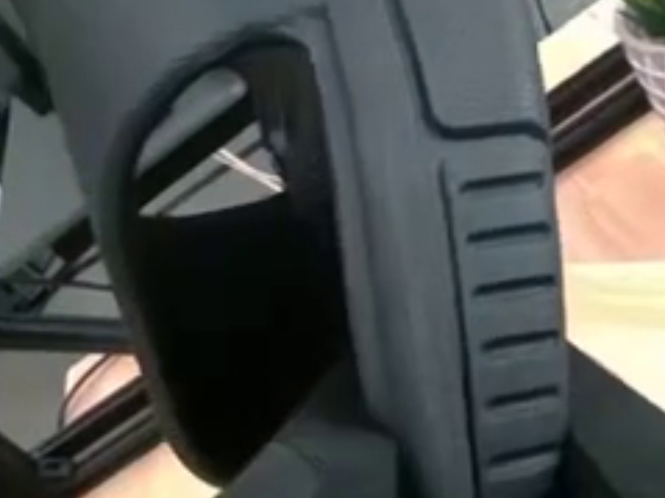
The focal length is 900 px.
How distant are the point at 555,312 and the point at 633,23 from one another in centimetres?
49.7

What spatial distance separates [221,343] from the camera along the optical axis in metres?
0.145

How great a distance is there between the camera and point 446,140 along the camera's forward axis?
79mm

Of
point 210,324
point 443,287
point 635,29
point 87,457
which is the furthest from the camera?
point 87,457

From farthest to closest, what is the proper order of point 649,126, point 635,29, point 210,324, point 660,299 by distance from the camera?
point 649,126 → point 635,29 → point 660,299 → point 210,324

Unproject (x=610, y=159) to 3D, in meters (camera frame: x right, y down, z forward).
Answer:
(0.209, -0.067, 0.669)

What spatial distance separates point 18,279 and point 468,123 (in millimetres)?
1069

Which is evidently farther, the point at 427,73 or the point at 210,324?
the point at 210,324

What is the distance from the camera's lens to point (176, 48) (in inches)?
3.52

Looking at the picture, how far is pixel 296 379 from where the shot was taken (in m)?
0.146

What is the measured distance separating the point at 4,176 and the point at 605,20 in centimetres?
87.2

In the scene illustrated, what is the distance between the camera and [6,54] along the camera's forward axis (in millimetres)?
198

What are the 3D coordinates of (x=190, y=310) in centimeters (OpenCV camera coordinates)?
(-2.2, 0.9, 14.4)

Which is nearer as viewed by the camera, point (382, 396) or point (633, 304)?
point (382, 396)

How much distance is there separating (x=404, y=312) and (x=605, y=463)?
0.020 m

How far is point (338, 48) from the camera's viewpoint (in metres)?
0.082

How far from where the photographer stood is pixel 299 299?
0.146 meters

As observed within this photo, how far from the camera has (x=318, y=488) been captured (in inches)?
2.67

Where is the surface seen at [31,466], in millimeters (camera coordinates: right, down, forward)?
(-240, 174, 749)

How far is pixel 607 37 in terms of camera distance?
0.751m
